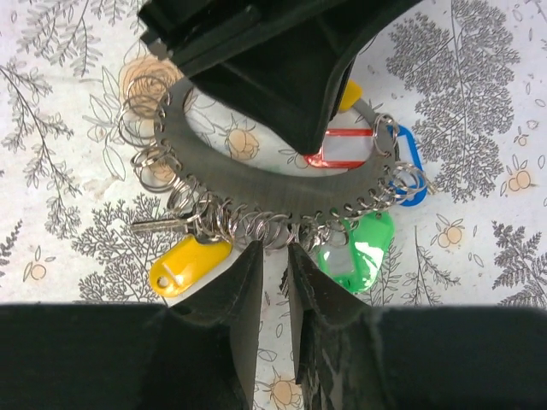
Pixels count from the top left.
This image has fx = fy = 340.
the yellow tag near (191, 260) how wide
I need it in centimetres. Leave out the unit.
2.2
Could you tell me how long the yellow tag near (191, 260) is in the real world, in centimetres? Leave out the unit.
3.8
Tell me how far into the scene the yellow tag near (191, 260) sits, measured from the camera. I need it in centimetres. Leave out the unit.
17.5
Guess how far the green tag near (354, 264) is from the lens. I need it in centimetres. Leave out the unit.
18.8
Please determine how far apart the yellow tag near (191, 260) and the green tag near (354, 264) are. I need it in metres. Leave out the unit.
0.089
